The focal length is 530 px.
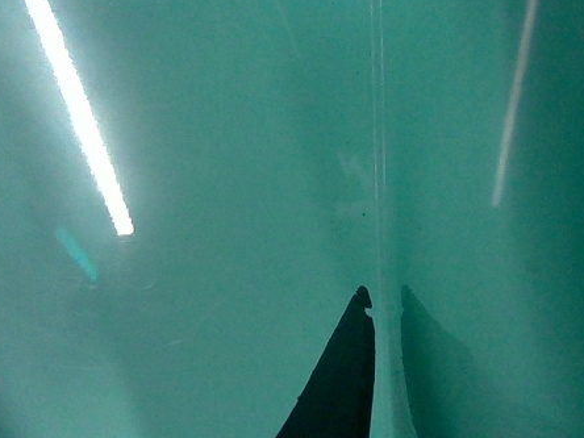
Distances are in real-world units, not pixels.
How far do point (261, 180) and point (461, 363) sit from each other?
0.051 metres

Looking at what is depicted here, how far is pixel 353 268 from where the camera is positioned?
10.8 centimetres

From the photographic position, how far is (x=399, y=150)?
96 millimetres

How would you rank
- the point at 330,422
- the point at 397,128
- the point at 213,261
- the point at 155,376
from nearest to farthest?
the point at 330,422 < the point at 397,128 < the point at 213,261 < the point at 155,376

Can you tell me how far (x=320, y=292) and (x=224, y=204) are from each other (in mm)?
28

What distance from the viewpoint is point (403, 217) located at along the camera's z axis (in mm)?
99

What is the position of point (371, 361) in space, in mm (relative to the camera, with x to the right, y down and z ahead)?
(12, 22, 81)

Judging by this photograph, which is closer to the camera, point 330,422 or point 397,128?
point 330,422

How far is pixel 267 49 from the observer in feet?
0.313

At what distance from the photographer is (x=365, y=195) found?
0.335 feet

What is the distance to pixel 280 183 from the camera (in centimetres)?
10.6

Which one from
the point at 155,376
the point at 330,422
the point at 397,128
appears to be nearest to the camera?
the point at 330,422

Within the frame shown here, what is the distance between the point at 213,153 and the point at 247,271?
0.090 feet

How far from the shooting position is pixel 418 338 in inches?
3.82

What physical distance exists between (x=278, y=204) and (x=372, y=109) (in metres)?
0.028

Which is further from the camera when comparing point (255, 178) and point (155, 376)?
point (155, 376)

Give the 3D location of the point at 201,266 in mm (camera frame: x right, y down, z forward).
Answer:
(-20, 10, 118)

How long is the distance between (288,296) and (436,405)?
0.124ft

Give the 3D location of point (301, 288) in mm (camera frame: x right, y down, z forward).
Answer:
(2, 15, 114)

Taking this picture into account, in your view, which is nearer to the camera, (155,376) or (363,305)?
(363,305)

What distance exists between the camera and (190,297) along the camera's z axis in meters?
0.122

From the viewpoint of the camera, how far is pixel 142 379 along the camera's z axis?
153 mm
